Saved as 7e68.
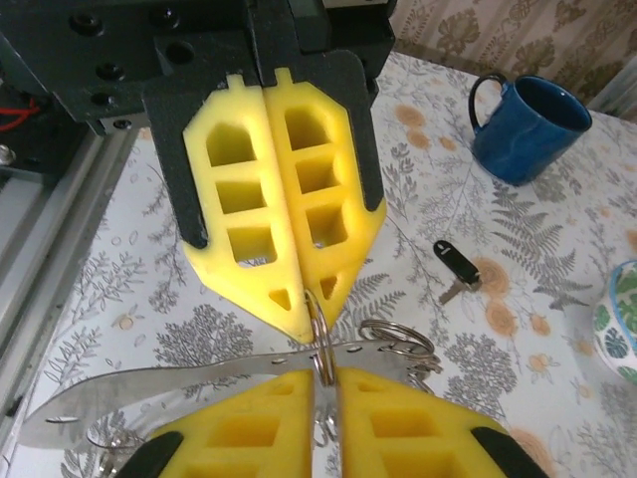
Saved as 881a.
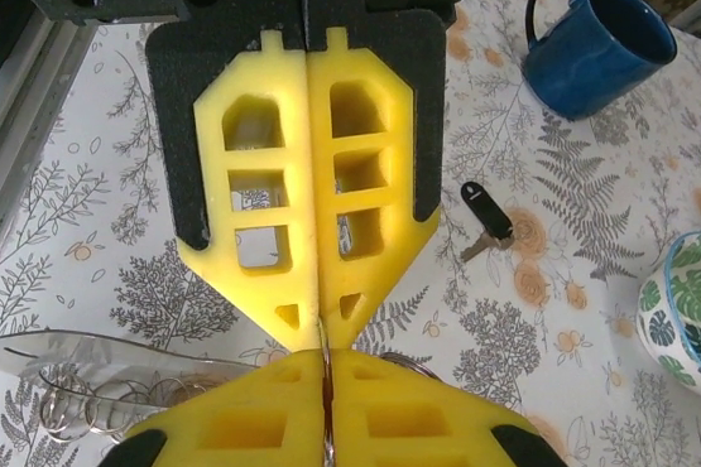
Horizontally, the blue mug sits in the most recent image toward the right.
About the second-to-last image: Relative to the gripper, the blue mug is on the right.
